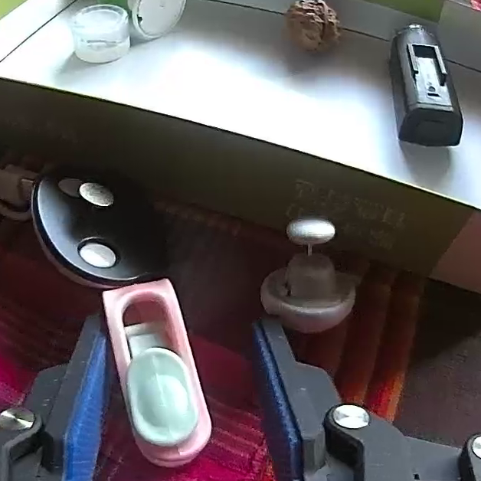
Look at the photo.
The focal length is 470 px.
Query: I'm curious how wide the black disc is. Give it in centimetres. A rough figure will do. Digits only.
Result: 4
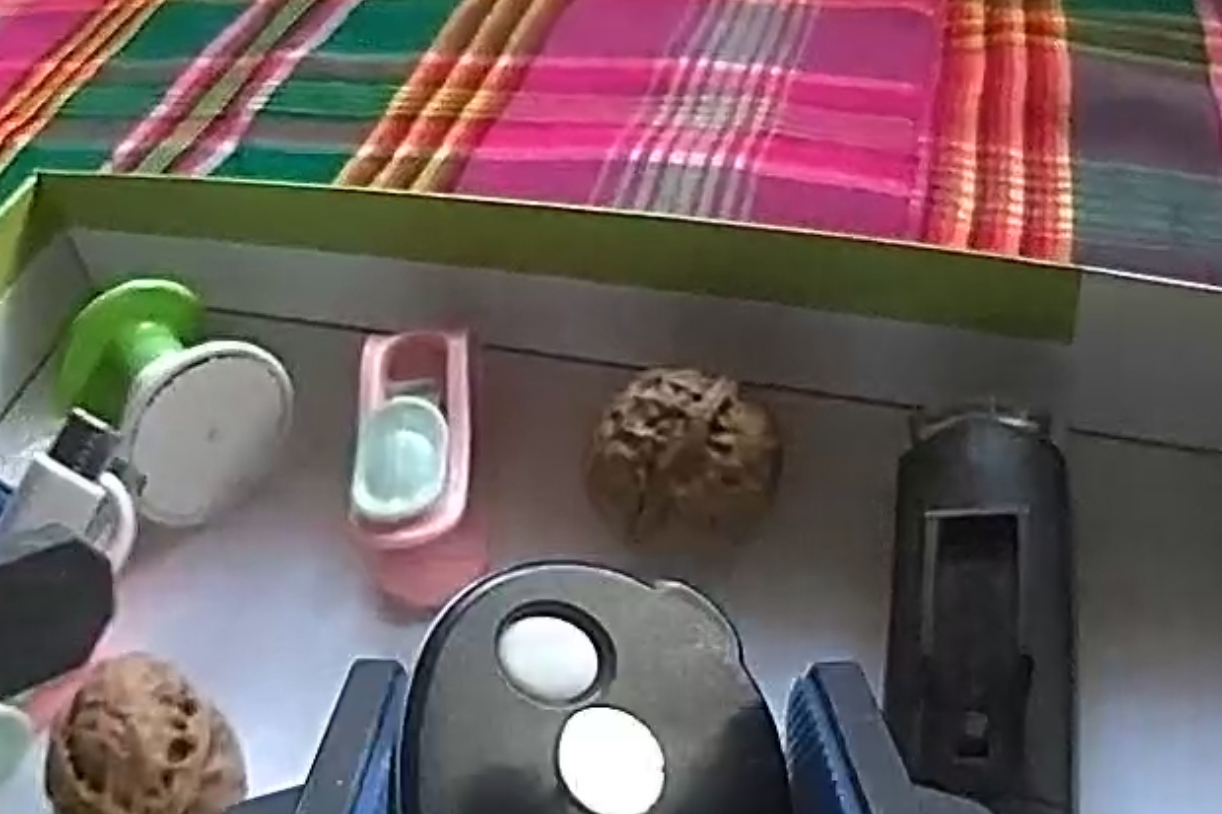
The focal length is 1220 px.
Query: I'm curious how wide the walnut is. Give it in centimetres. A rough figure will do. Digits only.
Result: 3
